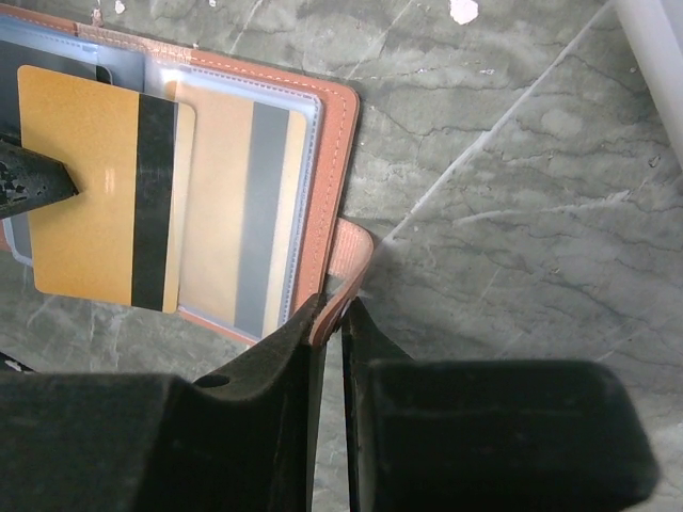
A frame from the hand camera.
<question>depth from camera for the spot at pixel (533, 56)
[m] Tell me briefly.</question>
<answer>Approximately 0.108 m.</answer>
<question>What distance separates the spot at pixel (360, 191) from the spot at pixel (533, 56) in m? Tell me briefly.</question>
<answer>Around 0.061 m, point to point.</answer>
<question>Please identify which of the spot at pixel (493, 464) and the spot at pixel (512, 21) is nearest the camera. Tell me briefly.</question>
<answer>The closer one is the spot at pixel (493, 464).</answer>
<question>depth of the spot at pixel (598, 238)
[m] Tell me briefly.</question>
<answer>That's 0.119 m.</answer>
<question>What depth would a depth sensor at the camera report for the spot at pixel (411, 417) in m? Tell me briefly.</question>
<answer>Close to 0.031 m.</answer>
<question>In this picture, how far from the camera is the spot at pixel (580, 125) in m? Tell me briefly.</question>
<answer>0.111 m from the camera.</answer>
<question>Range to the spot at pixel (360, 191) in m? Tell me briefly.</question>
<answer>Estimated at 0.136 m.</answer>
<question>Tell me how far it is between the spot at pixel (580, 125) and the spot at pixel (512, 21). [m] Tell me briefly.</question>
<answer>Estimated: 0.032 m.</answer>
